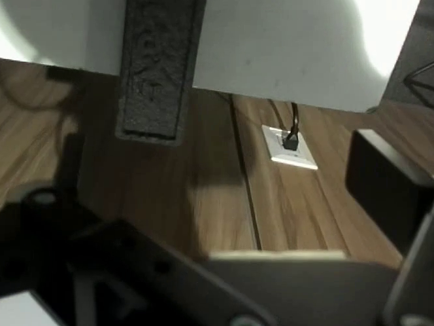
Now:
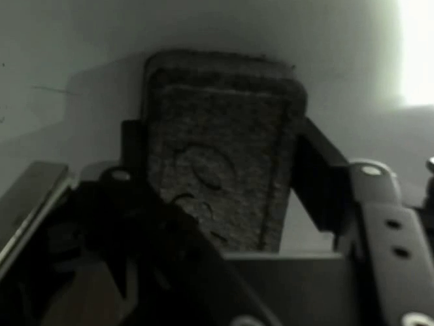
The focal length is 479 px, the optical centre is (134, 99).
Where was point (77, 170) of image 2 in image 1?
[106, 23]
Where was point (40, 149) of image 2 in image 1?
[85, 10]
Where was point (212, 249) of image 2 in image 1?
on the gripper
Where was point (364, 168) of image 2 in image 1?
on the gripper
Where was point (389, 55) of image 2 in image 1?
out of view
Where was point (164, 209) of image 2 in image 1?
on the gripper
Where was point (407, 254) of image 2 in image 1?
on the gripper
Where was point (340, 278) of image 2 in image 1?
on the gripper
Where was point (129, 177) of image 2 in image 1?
on the gripper
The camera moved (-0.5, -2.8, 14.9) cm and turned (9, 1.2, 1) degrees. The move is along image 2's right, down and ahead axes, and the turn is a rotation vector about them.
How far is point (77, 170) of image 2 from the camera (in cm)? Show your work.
In image 1: (106, 23)
Lens distortion: small
Without the rotation = (106, 23) rotated by (-9, -1.2, -1) degrees = (96, 99)
Shift in y = 99 - 170 = -71 px
Pixels from centre = 99 - 99 = 0 px
Depth = (focal length · move down - pixels from centre · move ahead) / shift = (479 · (-2.8) - 0 · 14.9) / (-71) = (-1341.2 - 0) / (-71) = -1341.2 / (-71) = 18.9 cm
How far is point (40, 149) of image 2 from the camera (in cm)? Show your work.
In image 1: (85, 10)
Lens distortion: small
Without the rotation = (85, 10) rotated by (-9, -1.2, -1) degrees = (75, 87)
Shift in y = 87 - 149 = -62 px
Pixels from centre = 87 - 99 = -12 px
Depth = (focal length · move down - pixels from centre · move ahead) / shift = (479 · (-2.8) - (-12) · 14.9) / (-62) = (-1341.2 - (-178.8)) / (-62) = -1162.4 / (-62) = 18.7 cm
